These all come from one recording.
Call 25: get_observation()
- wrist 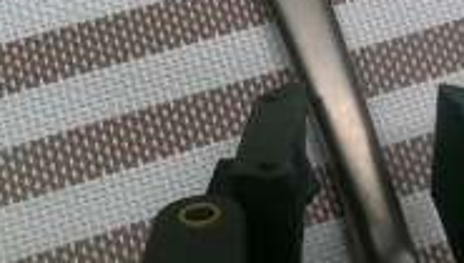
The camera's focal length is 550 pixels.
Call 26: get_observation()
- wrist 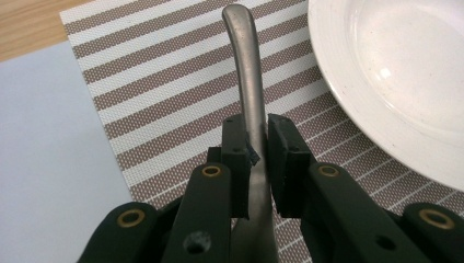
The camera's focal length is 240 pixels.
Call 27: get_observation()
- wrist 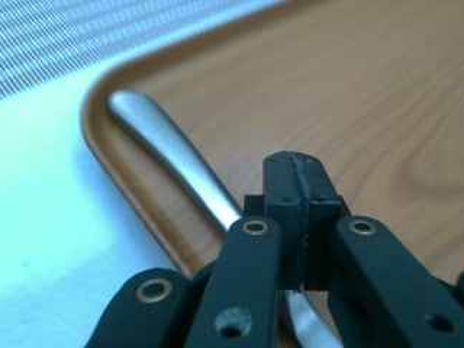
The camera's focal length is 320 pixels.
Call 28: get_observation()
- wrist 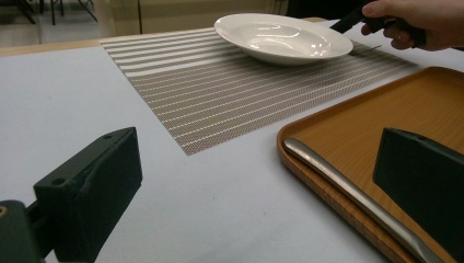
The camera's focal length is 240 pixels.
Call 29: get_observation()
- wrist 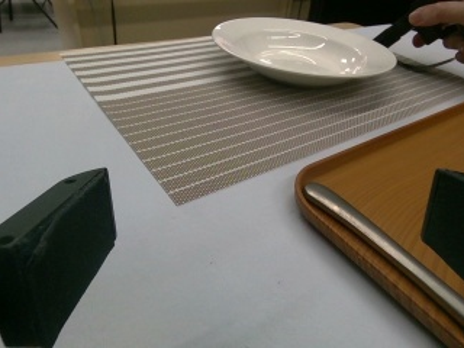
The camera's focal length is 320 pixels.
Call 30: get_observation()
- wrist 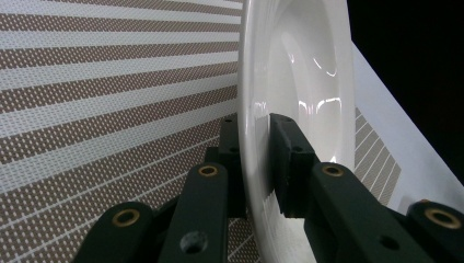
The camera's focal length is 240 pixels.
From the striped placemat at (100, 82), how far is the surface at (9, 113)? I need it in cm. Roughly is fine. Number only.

4

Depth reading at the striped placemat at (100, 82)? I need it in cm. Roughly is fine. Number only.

13

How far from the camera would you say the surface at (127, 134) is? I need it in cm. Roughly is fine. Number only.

13

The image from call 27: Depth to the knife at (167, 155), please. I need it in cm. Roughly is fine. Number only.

12

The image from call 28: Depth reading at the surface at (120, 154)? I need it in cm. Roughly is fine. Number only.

7

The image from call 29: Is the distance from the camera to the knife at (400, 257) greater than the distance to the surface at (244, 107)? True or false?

false

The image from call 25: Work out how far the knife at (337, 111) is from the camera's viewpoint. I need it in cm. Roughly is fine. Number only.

10

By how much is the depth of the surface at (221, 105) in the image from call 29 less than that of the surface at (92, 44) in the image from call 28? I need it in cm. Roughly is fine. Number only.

6

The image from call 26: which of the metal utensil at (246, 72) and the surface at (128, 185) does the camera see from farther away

surface at (128, 185)

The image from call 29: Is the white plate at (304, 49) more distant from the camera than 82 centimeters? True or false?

false

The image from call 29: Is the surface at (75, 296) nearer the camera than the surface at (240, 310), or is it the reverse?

surface at (75, 296)

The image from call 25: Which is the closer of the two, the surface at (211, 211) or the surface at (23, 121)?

surface at (211, 211)

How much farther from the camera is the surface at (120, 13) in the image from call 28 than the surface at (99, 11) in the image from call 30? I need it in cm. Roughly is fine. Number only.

115

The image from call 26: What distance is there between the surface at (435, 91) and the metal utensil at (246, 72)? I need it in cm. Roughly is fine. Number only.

16

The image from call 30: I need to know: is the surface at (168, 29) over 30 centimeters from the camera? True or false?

false

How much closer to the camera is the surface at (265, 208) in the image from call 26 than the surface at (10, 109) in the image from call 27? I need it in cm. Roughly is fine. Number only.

5

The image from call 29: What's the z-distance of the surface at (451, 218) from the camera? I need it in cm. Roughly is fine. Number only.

8

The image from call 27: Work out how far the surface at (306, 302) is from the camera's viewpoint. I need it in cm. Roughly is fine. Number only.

9

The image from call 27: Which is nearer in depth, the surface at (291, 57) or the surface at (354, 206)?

surface at (354, 206)

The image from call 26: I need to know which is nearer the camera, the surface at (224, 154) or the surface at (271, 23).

surface at (224, 154)

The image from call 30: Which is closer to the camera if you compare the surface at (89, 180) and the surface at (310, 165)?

surface at (310, 165)

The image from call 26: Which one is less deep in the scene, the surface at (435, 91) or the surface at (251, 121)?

surface at (251, 121)

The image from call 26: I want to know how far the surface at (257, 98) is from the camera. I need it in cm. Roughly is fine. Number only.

10

